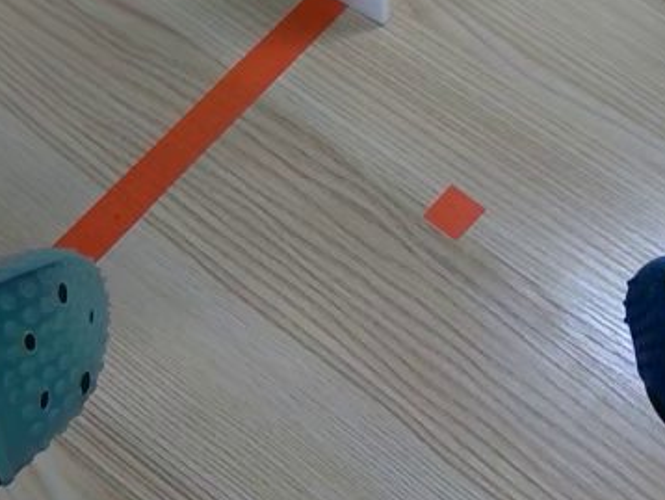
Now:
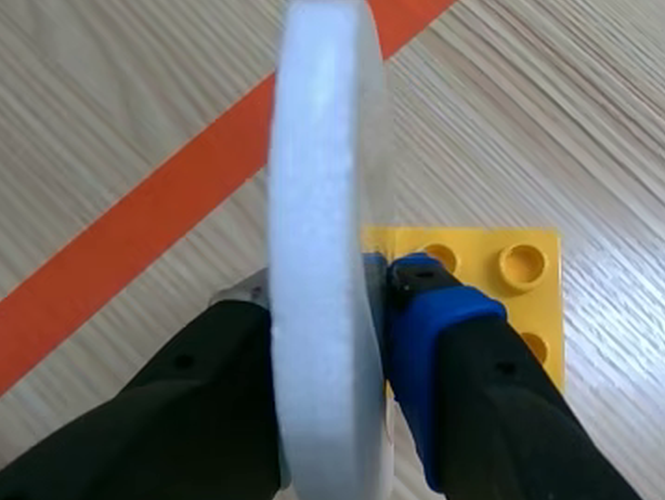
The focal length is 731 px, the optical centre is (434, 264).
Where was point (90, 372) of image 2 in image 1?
[317, 69]
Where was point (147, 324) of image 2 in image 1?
[345, 43]
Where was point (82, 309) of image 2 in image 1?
[307, 40]
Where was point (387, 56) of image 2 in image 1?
out of view
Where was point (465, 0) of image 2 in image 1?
out of view
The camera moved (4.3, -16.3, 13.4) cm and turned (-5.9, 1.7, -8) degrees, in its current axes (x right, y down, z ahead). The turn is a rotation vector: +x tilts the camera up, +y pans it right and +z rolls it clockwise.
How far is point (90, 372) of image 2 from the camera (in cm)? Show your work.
Same point in image 1: (317, 69)
Lens distortion: small
Corrected for the turn = (317, 69) rotated by (5.9, -1.7, 8) degrees = (325, -32)
Shift in y = -32 - 372 = -404 px
Pixels from centre = -32 - 264 = -296 px
Depth = (focal length * move down - pixels from centre * move ahead) / shift = (731 * (-16.3) - (-296) * 13.4) / (-404) = (-11915.3 - (-3966.4)) / (-404) = -7948.9 / (-404) = 19.7 cm
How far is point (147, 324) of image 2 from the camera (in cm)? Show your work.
Same point in image 1: (345, 43)
Lens distortion: small
Corrected for the turn = (345, 43) rotated by (5.9, -1.7, 8) degrees = (358, -55)
Shift in y = -55 - 324 = -379 px
Pixels from centre = -55 - 264 = -319 px
Depth = (focal length * move down - pixels from centre * move ahead) / shift = (731 * (-16.3) - (-319) * 13.4) / (-379) = (-11915.3 - (-4274.6)) / (-379) = -7640.7 / (-379) = 20.2 cm
